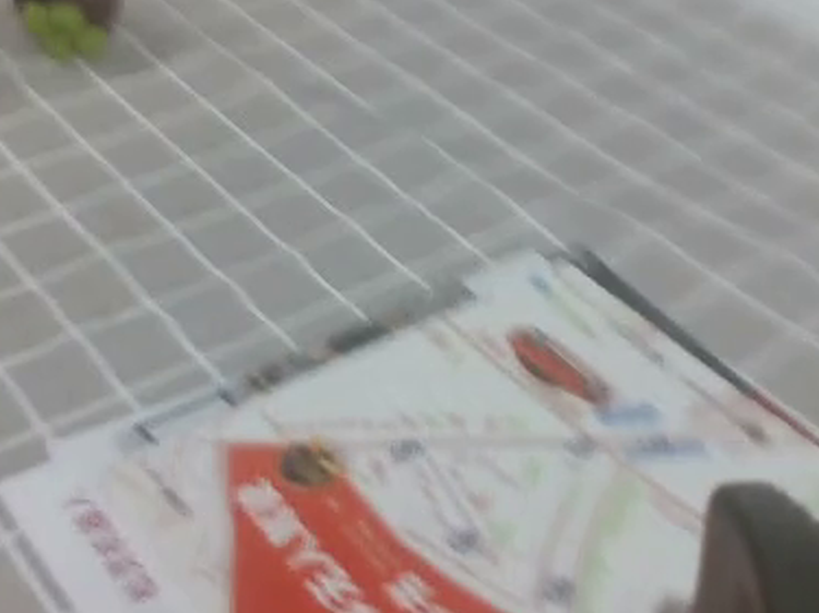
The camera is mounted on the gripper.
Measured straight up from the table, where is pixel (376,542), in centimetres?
Approx. 1.9cm.

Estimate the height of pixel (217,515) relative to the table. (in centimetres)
Approx. 1.9cm.

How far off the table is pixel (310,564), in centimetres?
Approx. 1.9cm.

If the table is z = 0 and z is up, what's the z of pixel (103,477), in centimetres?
Approx. 0.0cm.

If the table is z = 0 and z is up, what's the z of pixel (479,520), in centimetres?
Approx. 1.9cm.

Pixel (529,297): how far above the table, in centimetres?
Approx. 2.1cm.

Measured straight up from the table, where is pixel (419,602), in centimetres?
Approx. 1.9cm.

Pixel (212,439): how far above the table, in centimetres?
Approx. 2.0cm.

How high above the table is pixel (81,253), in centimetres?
Approx. 0.0cm.

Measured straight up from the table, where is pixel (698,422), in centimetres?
Approx. 1.9cm.

